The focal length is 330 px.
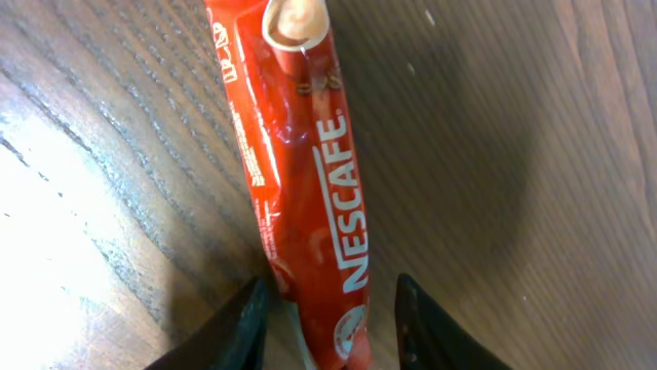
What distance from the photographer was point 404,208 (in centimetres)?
11.4

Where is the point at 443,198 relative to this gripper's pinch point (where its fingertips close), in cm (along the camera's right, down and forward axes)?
(4.3, -2.9, 2.5)

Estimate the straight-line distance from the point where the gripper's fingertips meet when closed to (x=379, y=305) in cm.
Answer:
2.7

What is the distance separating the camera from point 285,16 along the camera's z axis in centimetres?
7.2

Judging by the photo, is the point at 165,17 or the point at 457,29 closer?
the point at 165,17

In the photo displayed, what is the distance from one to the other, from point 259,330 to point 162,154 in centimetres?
5.2

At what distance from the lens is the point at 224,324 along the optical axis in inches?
2.67

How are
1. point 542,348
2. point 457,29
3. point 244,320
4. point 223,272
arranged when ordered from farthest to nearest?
1. point 542,348
2. point 457,29
3. point 223,272
4. point 244,320

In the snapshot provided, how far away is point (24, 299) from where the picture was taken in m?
0.078

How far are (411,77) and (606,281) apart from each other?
14.4 centimetres

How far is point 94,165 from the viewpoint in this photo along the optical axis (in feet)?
0.265

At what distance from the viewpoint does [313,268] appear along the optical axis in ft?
0.270

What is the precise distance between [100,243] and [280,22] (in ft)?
0.227

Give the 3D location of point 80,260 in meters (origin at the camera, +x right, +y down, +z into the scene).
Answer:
(-0.061, 0.019, 0.082)

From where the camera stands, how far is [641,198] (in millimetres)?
163

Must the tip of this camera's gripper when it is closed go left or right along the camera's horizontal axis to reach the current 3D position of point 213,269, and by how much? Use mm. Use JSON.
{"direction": "left", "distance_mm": 31}

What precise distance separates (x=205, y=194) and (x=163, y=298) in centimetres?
3.0

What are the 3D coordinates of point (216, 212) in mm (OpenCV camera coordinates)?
(-30, 8, 92)

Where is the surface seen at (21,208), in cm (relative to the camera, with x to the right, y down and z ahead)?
(-7.1, 0.6, 7.6)

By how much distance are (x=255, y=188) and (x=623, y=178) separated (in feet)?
0.576

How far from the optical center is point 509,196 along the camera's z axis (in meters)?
0.131

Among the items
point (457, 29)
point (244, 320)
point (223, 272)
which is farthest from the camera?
point (457, 29)

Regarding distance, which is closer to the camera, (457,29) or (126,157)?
(126,157)

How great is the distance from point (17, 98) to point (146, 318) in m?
0.061

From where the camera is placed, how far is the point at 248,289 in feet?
0.277

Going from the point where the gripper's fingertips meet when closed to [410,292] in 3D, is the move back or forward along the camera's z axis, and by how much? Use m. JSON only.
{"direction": "back", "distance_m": 0.018}

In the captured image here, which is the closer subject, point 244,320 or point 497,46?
point 244,320
